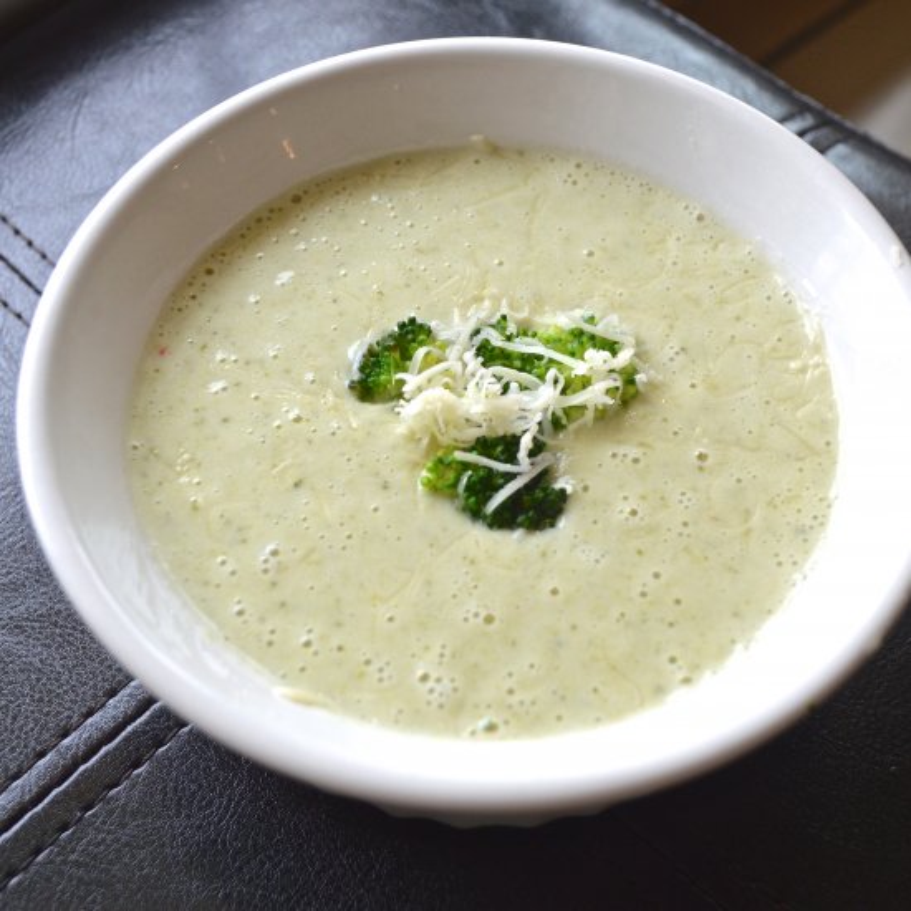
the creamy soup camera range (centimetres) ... 33.3
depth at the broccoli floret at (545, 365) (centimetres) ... 35.0
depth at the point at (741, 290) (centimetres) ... 37.3
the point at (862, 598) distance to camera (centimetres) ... 31.8
